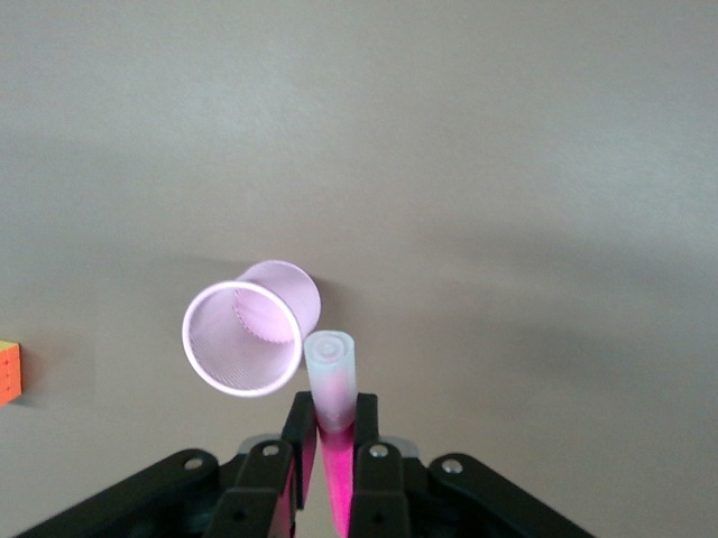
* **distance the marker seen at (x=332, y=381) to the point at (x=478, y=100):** 301 mm
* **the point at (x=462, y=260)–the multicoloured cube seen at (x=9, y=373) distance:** 465 mm
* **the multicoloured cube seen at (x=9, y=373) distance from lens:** 438 mm
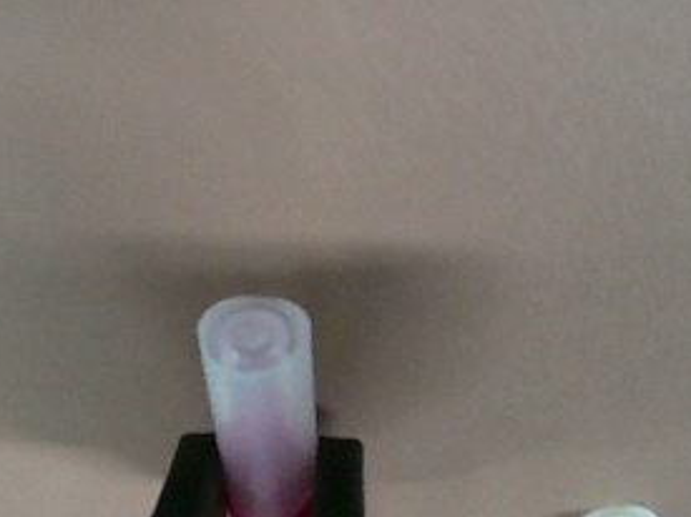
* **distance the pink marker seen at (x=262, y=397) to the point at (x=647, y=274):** 59 mm
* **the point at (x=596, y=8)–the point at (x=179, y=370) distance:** 85 mm
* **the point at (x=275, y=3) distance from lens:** 113 mm
